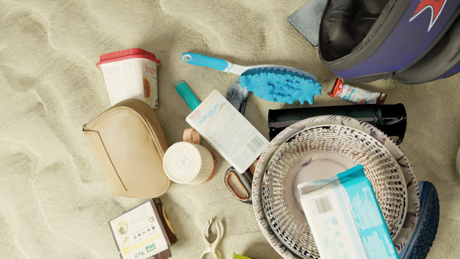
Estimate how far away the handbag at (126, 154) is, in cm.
68.0
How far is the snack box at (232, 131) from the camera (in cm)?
65.9
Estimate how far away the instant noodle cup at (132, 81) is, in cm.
72.6
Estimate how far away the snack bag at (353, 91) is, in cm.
64.3
